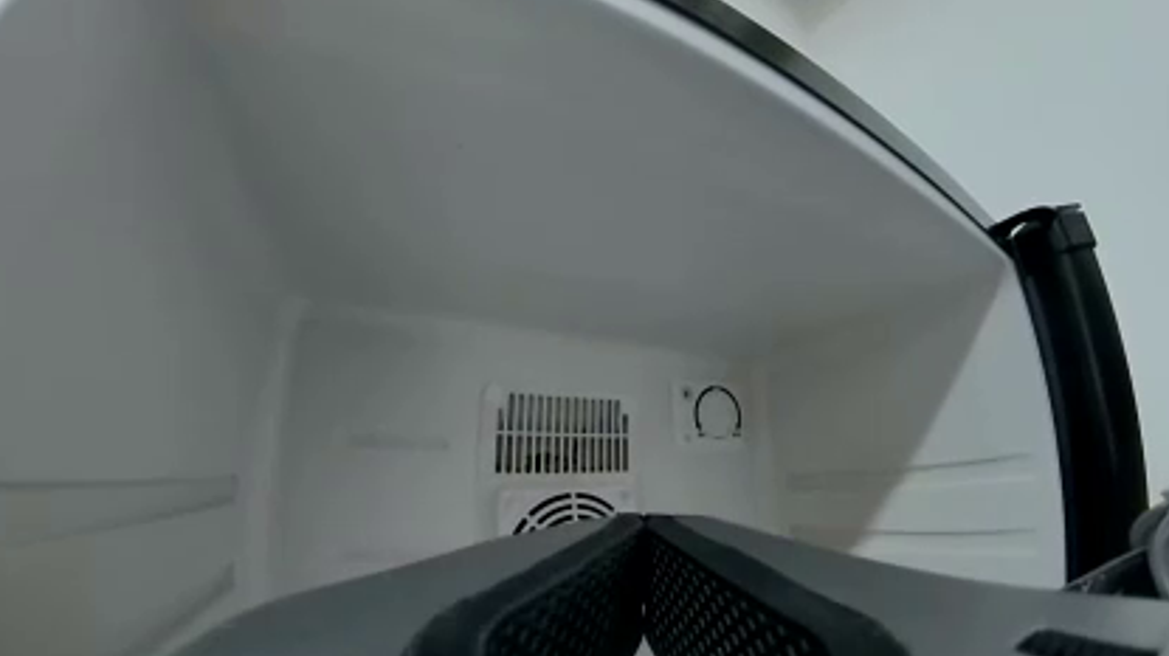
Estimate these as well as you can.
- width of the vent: 4.8 centimeters
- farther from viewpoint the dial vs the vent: the dial
